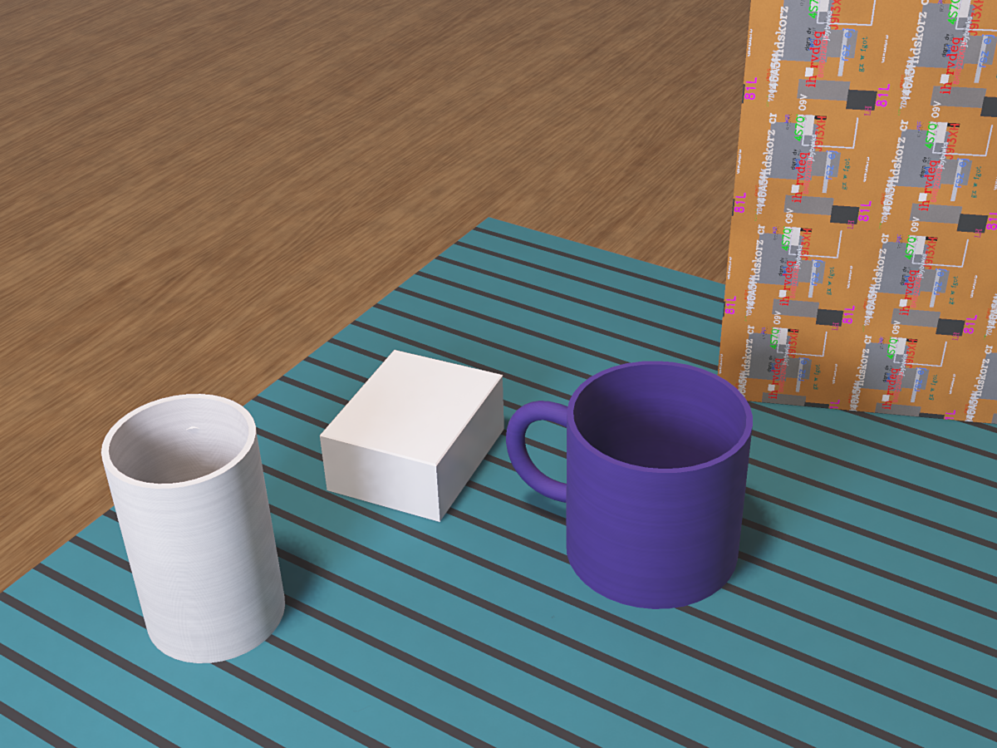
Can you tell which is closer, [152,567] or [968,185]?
[152,567]

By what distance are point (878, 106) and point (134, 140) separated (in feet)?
9.128

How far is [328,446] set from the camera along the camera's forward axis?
689 mm

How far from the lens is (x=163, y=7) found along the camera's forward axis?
3.935m

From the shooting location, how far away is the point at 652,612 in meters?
0.629

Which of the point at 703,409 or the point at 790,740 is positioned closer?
the point at 790,740

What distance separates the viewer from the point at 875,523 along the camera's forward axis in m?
0.677

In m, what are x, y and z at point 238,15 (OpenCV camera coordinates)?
(-0.779, -1.072, 3.865)

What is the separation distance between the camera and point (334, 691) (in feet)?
1.949

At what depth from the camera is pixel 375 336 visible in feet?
2.734

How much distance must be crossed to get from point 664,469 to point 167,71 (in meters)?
3.221

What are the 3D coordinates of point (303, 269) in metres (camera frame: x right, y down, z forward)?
(-0.399, -0.213, 2.644)

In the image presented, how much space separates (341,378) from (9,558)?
1.367 meters

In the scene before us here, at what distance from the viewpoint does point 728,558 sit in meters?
0.634

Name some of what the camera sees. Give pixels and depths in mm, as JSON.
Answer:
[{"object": "mug", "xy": [640, 509], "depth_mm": 596}]

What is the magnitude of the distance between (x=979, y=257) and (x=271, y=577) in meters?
0.402

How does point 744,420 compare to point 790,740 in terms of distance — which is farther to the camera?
point 744,420

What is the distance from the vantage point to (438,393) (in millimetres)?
714
